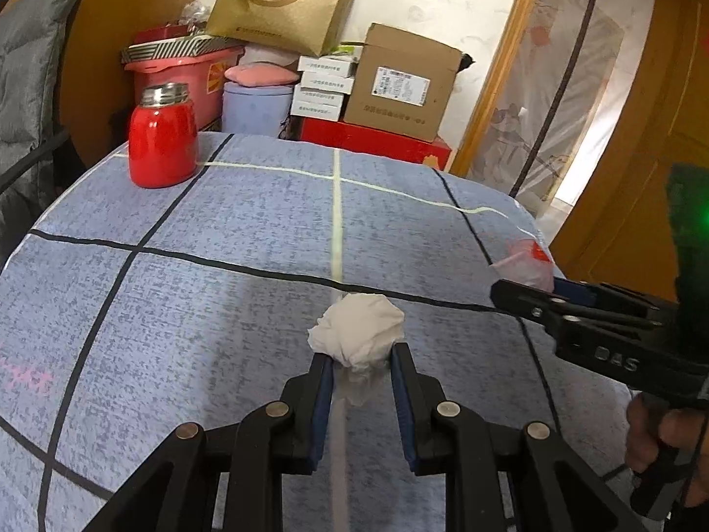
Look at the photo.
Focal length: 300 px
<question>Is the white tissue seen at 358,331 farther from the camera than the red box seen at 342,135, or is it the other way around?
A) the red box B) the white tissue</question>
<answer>A) the red box</answer>
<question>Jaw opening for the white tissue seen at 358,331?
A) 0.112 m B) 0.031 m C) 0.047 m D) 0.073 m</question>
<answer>B) 0.031 m</answer>
